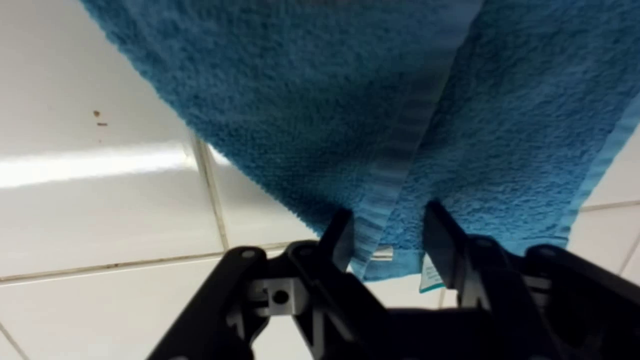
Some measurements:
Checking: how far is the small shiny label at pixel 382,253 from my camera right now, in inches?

6.8 inches

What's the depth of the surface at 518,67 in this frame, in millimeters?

127 millimeters

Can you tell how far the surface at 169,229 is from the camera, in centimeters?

15.9 centimeters

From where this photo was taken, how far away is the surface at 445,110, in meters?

0.135 meters

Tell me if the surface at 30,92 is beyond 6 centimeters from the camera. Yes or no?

Yes

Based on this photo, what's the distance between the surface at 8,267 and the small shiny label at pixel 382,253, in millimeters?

165 millimeters

